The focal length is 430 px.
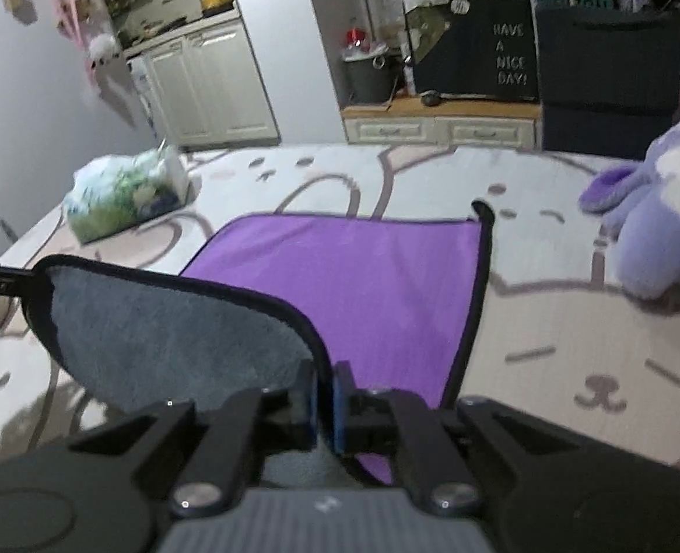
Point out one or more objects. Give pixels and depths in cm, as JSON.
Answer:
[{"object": "towel", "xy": [356, 276], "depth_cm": 35.8}]

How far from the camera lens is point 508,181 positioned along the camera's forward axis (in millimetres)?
424

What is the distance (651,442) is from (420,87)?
2.06 m

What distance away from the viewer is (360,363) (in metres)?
0.29

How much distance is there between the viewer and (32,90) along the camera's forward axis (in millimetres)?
844

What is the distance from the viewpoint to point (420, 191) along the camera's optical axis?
0.44 metres

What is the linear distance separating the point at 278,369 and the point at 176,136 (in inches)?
119.71

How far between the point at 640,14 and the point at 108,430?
1.15 metres

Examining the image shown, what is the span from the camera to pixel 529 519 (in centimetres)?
4.8

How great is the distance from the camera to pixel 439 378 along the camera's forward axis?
0.27 meters

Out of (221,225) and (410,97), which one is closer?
(221,225)

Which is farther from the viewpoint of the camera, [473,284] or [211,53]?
[211,53]

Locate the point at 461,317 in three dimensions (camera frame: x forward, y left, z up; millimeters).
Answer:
(301, -87, -29)

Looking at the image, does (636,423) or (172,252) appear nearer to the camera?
(636,423)

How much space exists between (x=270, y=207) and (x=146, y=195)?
0.18 metres

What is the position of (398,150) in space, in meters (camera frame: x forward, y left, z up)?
(0.527, -0.073, 0.157)

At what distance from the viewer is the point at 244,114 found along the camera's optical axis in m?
2.44

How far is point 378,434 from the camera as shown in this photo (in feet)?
0.29
